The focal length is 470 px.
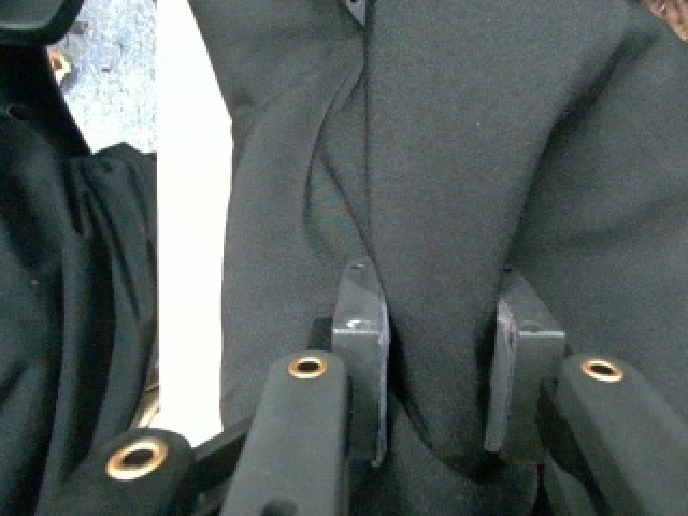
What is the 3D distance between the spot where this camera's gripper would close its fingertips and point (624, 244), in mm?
56

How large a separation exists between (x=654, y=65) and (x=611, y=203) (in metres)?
0.06

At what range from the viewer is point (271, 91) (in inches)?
6.59

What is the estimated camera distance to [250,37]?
168 millimetres

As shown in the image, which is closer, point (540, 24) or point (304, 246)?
point (540, 24)

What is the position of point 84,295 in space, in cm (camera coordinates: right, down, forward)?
(-17.3, 2.5, 32.7)

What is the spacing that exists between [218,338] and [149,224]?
0.16 meters

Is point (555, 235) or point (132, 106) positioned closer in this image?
point (555, 235)

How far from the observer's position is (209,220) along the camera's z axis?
30.0 cm

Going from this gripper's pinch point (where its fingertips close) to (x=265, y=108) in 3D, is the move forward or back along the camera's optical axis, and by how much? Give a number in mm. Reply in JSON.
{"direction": "forward", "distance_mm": 56}

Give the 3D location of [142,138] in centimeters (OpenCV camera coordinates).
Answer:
(-46.0, -27.5, 111.1)

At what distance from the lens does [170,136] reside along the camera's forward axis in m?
0.32

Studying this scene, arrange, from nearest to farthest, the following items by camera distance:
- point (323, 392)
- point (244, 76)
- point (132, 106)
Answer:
point (323, 392)
point (244, 76)
point (132, 106)

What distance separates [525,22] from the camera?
0.241 feet

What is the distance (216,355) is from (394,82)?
0.734 ft

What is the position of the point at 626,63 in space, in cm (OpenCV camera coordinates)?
(8.5, -5.8, 13.3)

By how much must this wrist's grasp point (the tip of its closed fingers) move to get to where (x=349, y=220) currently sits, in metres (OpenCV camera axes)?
(-0.016, -0.017, 0.024)

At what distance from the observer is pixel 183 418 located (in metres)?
0.26

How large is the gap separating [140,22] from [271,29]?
128.7cm

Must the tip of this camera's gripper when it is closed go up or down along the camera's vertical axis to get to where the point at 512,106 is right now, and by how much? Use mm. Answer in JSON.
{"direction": "up", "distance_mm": 32}

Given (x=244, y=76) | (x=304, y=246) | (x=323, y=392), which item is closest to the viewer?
(x=323, y=392)

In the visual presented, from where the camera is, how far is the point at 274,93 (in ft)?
0.55

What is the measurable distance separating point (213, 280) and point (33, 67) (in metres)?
0.33

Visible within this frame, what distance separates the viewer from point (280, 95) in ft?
0.54

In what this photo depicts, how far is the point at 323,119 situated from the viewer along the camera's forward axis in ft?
0.50

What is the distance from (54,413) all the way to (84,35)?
1237mm

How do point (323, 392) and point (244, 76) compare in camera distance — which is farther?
point (244, 76)
